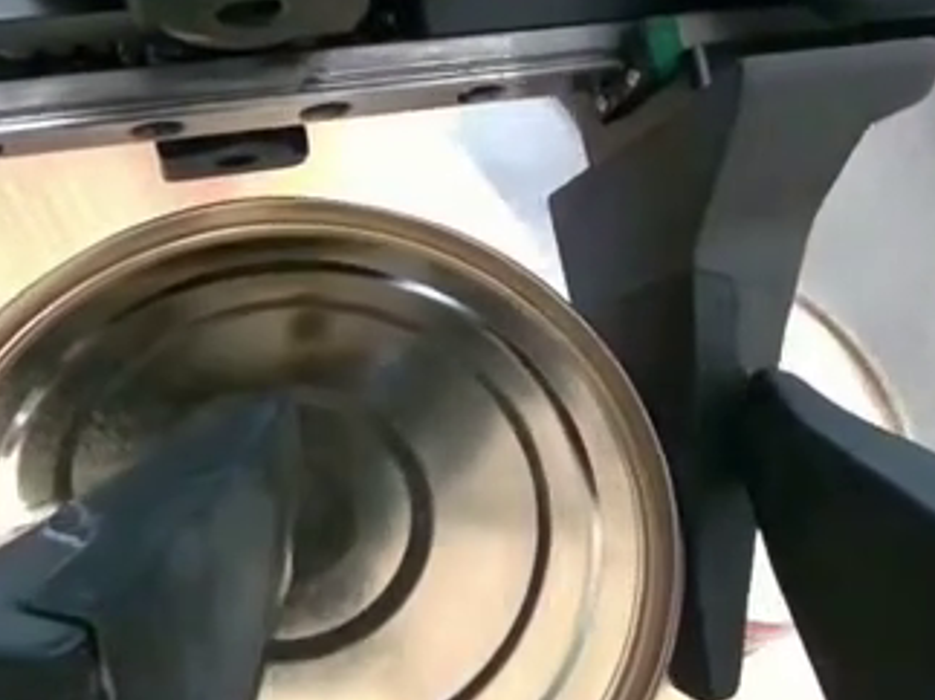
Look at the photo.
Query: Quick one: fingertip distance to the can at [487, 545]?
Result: around 0.013m
